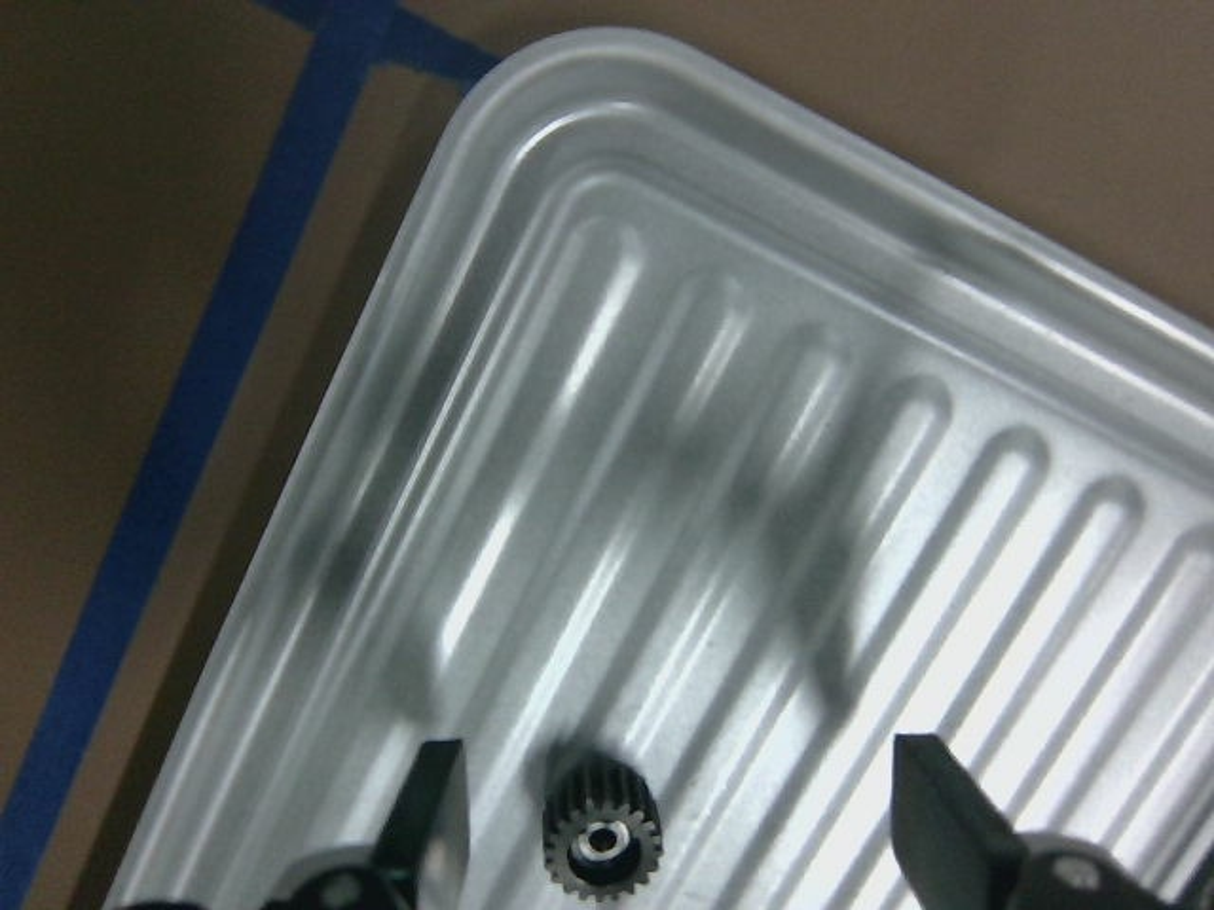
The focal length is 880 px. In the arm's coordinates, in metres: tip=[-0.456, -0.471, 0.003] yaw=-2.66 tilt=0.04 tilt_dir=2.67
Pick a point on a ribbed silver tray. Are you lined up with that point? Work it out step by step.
Ribbed silver tray: at (571, 114)
Spot straight below the gripper: (676, 771)
Error right in the image: about -0.015 m
Error up in the image: about 0.115 m
Image right, in the arm's axes = (cos(yaw), sin(yaw)) = (cos(-2.66), sin(-2.66)) = (-0.886, -0.463)
Image up, in the arm's axes = (-sin(yaw), cos(yaw)) = (0.463, -0.886)
Move = error right * image right + error up * image up = -0.015 * (-0.886, -0.463) + 0.115 * (0.463, -0.886) = (0.067, -0.095) m
Goal = tip + move = (-0.456, -0.471) + (0.067, -0.095) = (-0.389, -0.566) m
Distance to move = sqrt(0.067^2 + (-0.095)^2) = 0.116 m
Lined up (within 0.02 m)? 0.116 >= 0.02, so no
